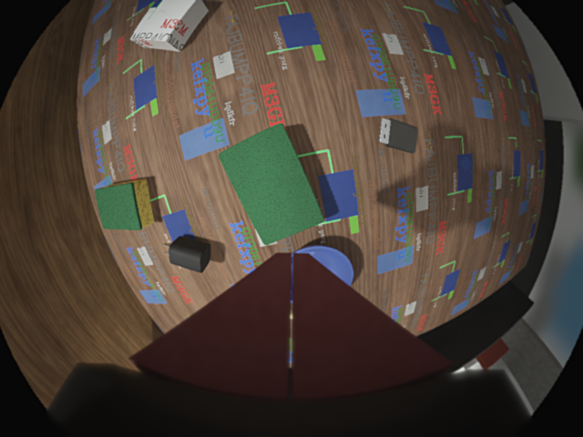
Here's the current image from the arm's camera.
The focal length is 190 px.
> Estimate, in the real 3D scene, the distance from pixel (199, 116) to the charger at (189, 253). Report lengths in centimetres. Format: JSON
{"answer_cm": 16.7}
> Along the viewing direction, how far away is pixel (135, 116)? Report lengths in centimetres. Format: JSON
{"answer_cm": 18.2}
> Estimate the distance between the camera and the plug at (397, 135). Report lengths in centimetres. Format: JSON
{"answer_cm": 18.9}
